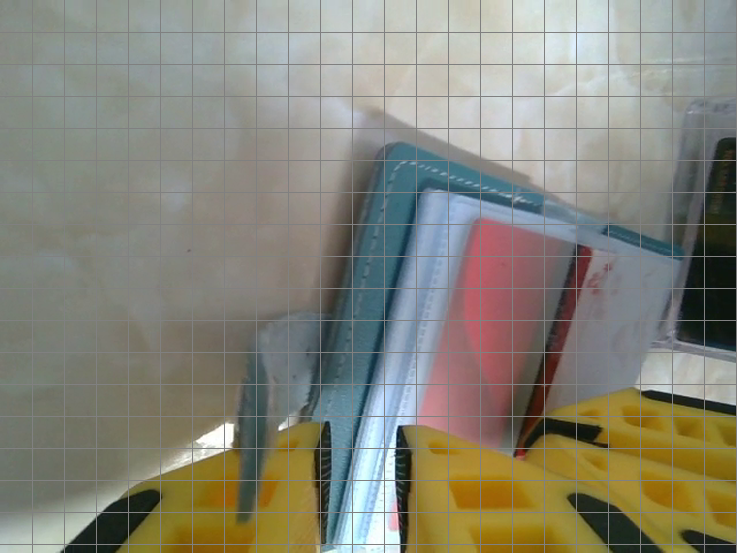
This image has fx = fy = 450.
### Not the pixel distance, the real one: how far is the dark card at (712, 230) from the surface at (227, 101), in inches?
7.6 inches

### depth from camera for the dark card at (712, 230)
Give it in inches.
7.1 inches

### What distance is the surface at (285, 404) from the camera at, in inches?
3.9 inches

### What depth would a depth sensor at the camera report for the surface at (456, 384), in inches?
4.6 inches

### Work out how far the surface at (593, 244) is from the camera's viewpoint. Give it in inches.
5.4 inches

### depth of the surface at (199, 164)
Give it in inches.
3.1 inches

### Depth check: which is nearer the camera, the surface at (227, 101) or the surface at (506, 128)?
the surface at (227, 101)

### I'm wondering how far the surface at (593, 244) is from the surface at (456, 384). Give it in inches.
2.5 inches

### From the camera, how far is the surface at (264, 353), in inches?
3.7 inches

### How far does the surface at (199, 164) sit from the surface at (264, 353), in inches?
1.5 inches

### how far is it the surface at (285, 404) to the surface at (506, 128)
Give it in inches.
3.5 inches

